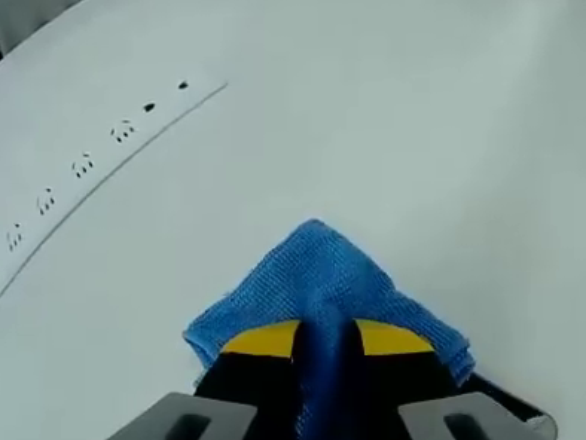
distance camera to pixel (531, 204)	6.3 in.
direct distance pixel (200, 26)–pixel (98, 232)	9.9 in.
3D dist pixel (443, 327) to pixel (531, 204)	4.6 in.
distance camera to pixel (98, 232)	6.9 in.
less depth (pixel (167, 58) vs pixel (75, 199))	Pixel (75, 199).
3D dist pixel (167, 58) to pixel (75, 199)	6.5 in.
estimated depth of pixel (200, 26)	11.5 in.
